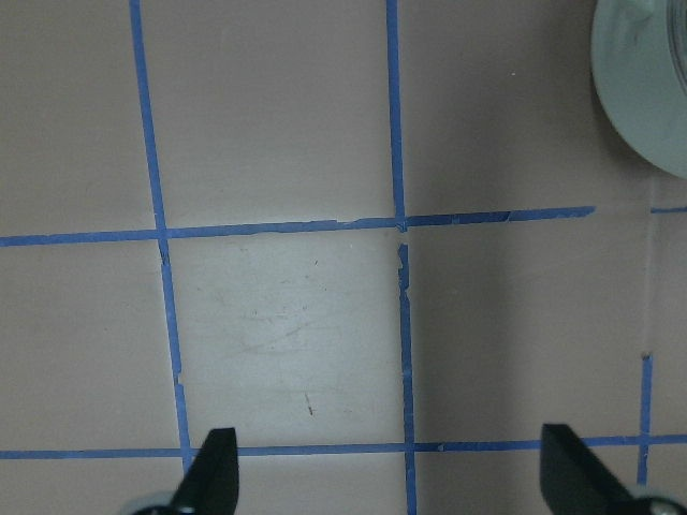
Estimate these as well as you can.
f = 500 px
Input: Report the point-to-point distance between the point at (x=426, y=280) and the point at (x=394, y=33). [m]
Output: That's roughly 0.231 meters.
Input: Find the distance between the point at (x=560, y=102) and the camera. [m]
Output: I'd say 0.455 meters.
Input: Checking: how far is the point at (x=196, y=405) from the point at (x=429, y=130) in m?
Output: Estimated: 0.364 meters.
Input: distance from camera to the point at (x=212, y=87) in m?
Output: About 0.467 meters.
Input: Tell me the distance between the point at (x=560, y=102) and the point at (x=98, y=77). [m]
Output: Approximately 0.432 meters.
